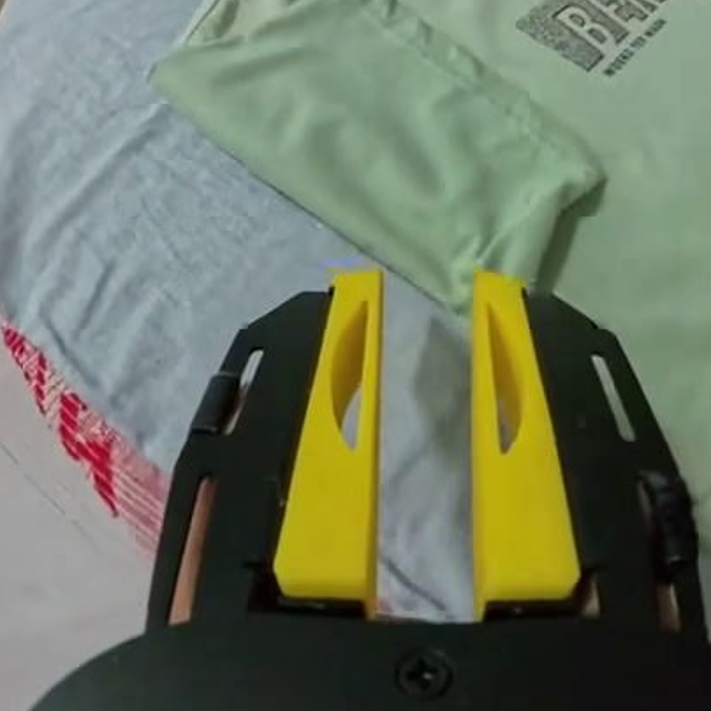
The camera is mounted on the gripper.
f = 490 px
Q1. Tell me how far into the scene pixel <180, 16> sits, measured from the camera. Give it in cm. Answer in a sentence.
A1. Pixel <180, 16> appears at a camera distance of 28.7cm.

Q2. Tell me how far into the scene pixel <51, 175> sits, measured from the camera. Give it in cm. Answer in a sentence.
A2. Pixel <51, 175> appears at a camera distance of 26.1cm.

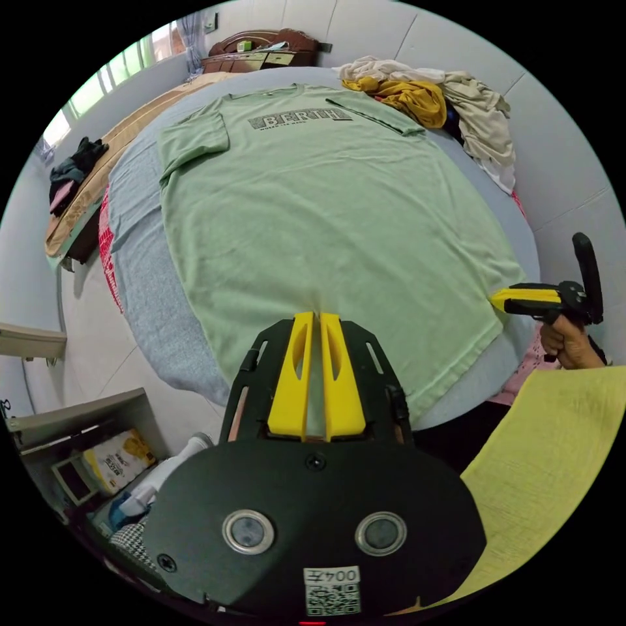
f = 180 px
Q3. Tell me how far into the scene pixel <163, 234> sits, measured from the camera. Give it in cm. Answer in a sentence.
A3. Pixel <163, 234> appears at a camera distance of 17.6cm.

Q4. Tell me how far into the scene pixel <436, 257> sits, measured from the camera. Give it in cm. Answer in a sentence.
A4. Pixel <436, 257> appears at a camera distance of 22.0cm.

